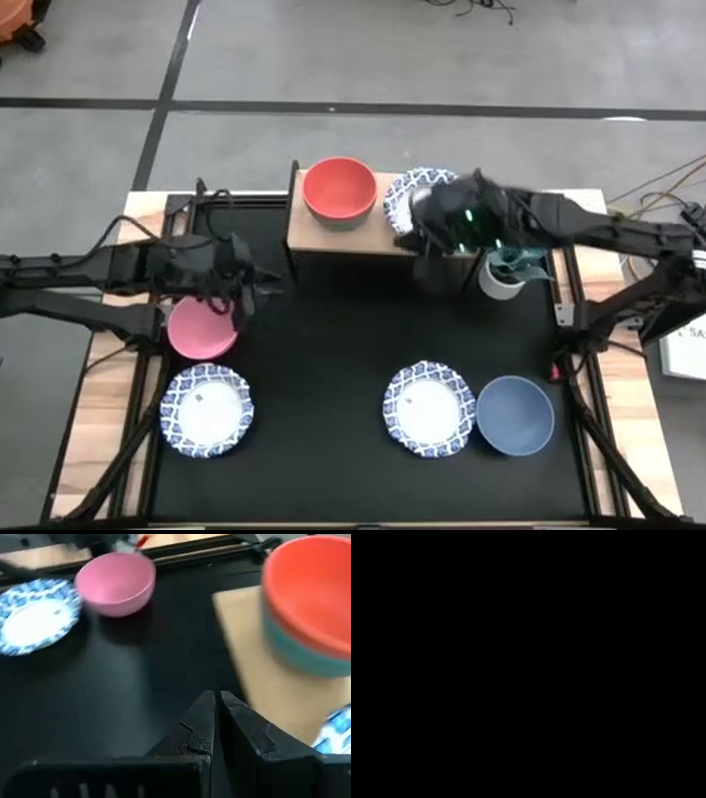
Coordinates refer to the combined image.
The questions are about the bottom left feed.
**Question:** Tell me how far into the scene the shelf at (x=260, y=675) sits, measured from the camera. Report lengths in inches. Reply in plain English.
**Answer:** Close to 10.8 inches.

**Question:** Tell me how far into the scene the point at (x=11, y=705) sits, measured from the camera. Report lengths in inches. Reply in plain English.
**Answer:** Close to 17.8 inches.

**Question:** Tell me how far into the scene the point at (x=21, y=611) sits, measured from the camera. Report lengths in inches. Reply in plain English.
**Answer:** Close to 21.4 inches.

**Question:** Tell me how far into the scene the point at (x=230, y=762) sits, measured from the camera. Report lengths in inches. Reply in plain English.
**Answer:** Close to 3.2 inches.

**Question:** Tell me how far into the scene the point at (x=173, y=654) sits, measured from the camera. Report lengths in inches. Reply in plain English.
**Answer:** Close to 18.8 inches.

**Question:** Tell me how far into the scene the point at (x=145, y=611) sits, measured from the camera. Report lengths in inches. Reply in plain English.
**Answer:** Close to 21.3 inches.

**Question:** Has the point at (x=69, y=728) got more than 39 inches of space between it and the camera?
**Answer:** nope

